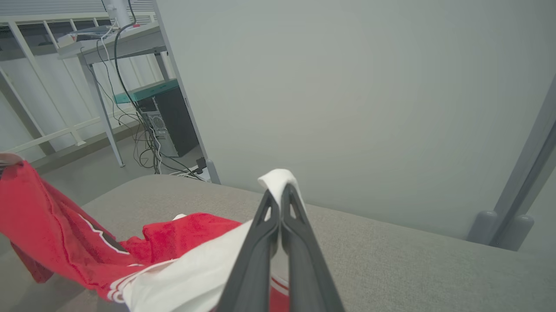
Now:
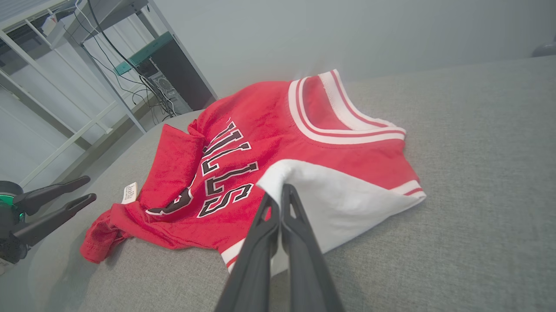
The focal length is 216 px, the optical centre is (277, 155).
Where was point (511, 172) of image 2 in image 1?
out of view
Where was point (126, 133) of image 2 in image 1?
[97, 151]
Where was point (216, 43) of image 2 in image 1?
[222, 116]
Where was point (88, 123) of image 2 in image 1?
[62, 130]
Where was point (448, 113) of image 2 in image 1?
[409, 300]
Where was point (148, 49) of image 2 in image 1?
[154, 89]
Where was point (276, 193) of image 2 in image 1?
on the gripper
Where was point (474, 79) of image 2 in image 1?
[434, 265]
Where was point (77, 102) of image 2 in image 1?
[60, 107]
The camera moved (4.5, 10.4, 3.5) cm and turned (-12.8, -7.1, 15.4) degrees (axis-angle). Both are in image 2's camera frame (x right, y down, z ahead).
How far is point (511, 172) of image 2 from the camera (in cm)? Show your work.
In image 1: out of view, so can't triangulate
Depth ≈ 14.3 cm
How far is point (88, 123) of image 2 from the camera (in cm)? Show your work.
In image 1: (62, 130)
Lens distortion: too large to triangulate
Depth ≈ 144.9 cm
